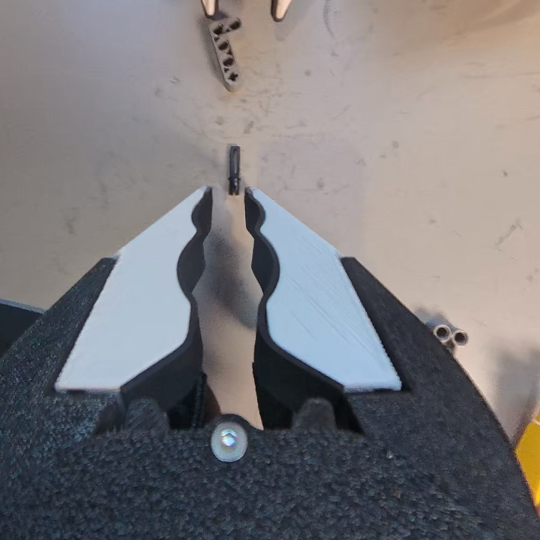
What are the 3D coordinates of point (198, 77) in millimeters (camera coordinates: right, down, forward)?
(-35, -93, 147)

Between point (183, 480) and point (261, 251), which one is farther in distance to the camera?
point (261, 251)

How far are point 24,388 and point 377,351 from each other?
0.226 feet

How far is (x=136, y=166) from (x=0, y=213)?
0.07 meters

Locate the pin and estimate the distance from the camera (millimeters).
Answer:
[234, 169], 148 millimeters

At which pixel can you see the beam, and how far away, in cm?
(224, 50), 14.1 cm

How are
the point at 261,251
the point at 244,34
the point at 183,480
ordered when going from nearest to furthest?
the point at 183,480, the point at 261,251, the point at 244,34

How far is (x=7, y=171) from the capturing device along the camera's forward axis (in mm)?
139

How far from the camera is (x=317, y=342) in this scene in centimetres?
7.6

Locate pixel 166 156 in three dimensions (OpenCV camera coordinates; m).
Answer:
(-0.050, -0.054, 0.148)

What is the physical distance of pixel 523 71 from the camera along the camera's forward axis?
0.17 m

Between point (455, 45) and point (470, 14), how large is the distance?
0.02 m

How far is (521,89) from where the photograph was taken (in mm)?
166

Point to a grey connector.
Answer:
(450,336)

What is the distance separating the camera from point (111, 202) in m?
0.15

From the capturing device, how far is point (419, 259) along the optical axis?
16.6 cm

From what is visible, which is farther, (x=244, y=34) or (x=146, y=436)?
(x=244, y=34)

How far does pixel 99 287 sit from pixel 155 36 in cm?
13.3

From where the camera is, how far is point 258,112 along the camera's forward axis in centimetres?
15.2

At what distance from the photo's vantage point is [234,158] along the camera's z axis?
0.15 meters
